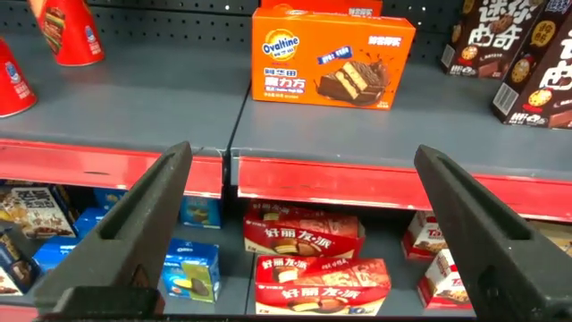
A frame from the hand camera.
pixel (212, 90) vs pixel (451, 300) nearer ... Pixel (212, 90)
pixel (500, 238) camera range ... 3.0in
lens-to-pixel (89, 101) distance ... 13.4in
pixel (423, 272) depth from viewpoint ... 24.0in
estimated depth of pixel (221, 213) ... 25.9in
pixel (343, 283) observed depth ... 18.9in
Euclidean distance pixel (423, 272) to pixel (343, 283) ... 9.2in
